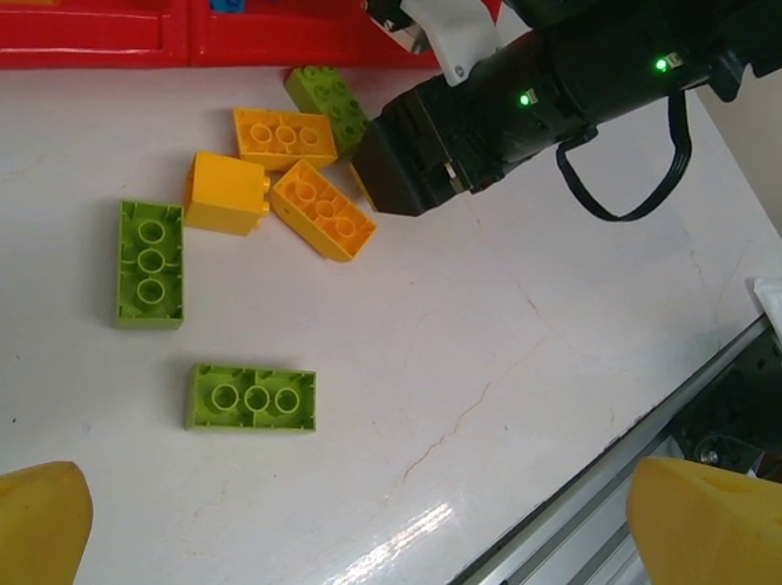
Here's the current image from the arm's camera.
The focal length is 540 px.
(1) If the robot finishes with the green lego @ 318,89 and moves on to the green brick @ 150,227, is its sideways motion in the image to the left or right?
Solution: Left
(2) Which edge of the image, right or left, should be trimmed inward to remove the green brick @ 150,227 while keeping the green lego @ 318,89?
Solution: Left
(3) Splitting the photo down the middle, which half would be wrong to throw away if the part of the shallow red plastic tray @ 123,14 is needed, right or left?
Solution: Left
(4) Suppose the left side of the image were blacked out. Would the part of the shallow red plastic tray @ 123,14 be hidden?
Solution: Yes
